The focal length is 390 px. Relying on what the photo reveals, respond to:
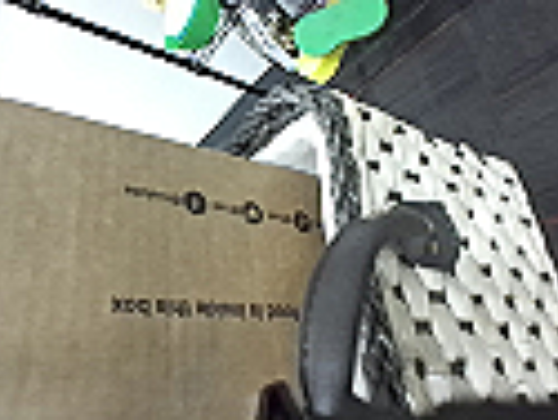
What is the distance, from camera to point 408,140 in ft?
0.929

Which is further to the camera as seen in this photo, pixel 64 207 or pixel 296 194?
pixel 296 194

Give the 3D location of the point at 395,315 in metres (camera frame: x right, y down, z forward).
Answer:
(0.062, 0.057, 0.218)

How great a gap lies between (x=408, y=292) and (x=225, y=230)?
11.0 centimetres

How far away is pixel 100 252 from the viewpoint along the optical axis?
7.15 inches

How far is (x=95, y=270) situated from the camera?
0.178m

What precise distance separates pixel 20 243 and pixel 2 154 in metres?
0.044

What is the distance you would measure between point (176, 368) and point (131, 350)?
0.024m

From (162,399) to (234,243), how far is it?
3.54 inches

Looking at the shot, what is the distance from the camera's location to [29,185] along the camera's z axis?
0.564 feet

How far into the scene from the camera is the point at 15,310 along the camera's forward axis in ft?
0.505

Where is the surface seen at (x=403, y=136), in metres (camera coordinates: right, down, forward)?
(0.086, -0.051, 0.283)

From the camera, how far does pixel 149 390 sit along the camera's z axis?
0.175 metres

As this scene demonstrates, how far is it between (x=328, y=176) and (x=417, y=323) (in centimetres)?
9.6

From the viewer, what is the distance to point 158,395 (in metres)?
0.177

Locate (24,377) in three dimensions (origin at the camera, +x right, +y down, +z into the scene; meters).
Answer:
(-0.104, 0.069, 0.148)

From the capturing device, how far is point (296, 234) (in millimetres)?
261

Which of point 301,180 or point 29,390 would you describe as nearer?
point 29,390

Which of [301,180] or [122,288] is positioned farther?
[301,180]

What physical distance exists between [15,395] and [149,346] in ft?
0.186

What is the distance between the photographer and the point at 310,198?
279 mm
